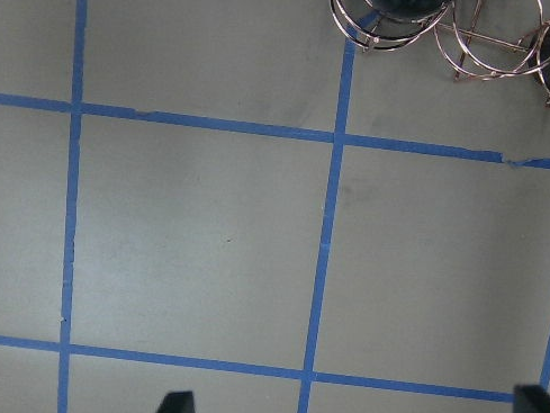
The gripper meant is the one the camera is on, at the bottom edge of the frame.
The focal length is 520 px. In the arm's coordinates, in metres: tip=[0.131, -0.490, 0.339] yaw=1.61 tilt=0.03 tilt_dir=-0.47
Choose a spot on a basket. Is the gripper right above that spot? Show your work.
Basket: pixel (488, 5)
Where the gripper would land: (330, 226)
Error right in the picture ≈ 0.145 m
Error up in the picture ≈ 0.198 m
Picture right, in the arm's axes = (cos(yaw), sin(yaw)) = (cos(1.61), sin(1.61)) = (-0.039, 0.999)
Picture up, in the arm's axes = (-sin(yaw), cos(yaw)) = (-0.999, -0.039)
Move = error right × picture right + error up × picture up = 0.145 × (-0.039, 0.999) + 0.198 × (-0.999, -0.039) = (-0.203, 0.137) m
Goal = tip + move = (0.131, -0.490) + (-0.203, 0.137) = (-0.072, -0.353) m
Length of the move = √((-0.203)² + 0.137²) = 0.245 m
Lined up (within 0.02 m)? 0.245 ≥ 0.02, so no
